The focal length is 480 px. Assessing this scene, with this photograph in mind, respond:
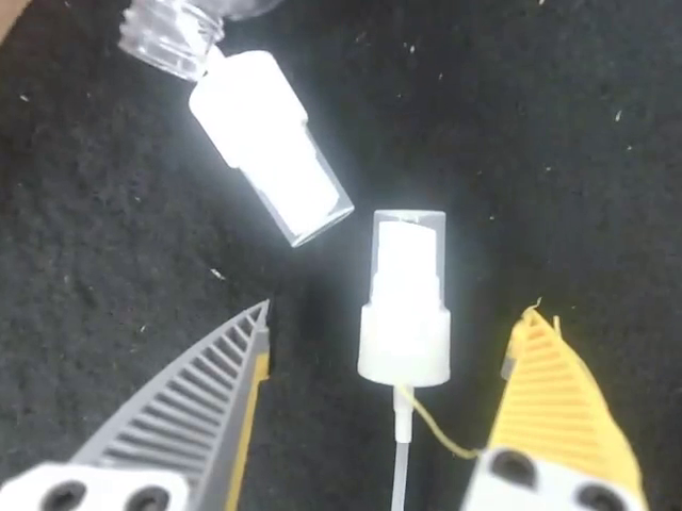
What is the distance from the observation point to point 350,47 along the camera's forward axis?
0.434ft

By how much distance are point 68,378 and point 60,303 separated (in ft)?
0.073

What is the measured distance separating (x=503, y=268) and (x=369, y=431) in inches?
2.37

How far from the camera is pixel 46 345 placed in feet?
0.469

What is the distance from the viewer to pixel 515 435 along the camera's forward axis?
0.090 m

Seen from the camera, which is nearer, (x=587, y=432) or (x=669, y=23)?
(x=587, y=432)

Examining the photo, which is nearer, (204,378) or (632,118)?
(204,378)

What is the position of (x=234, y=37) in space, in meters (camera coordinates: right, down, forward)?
(-0.026, -0.058, 0.133)

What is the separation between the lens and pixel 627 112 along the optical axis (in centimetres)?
13.0

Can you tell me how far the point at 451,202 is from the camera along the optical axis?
0.134 m

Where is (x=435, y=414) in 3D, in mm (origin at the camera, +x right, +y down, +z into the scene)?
(31, 47, 139)

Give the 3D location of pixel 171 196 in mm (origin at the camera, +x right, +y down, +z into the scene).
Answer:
(-45, -15, 138)

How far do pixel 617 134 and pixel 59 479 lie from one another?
0.479ft

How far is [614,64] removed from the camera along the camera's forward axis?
0.130 metres

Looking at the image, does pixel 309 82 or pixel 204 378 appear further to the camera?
pixel 309 82

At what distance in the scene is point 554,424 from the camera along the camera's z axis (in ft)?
0.301

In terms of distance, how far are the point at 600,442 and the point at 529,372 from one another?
0.024 m

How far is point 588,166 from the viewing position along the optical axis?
0.131 metres

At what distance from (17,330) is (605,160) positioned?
0.173 m

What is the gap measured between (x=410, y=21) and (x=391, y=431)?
0.376ft

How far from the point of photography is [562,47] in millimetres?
130
